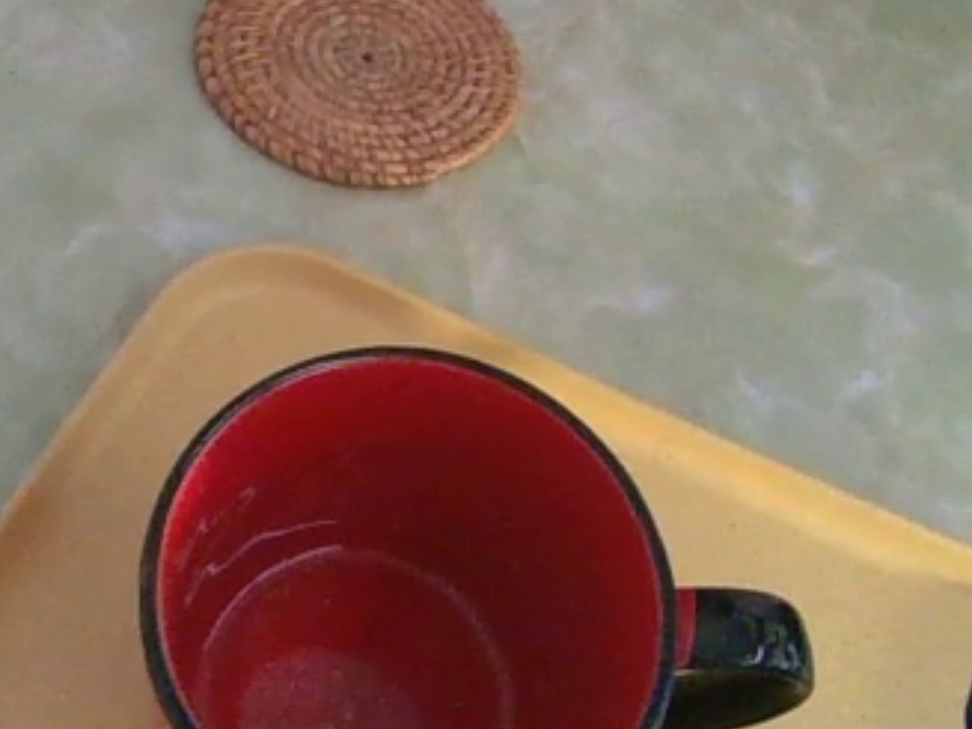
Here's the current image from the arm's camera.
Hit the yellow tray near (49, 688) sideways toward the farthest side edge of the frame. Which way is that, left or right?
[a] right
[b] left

[a] right

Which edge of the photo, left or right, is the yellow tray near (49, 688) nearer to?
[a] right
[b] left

[b] left

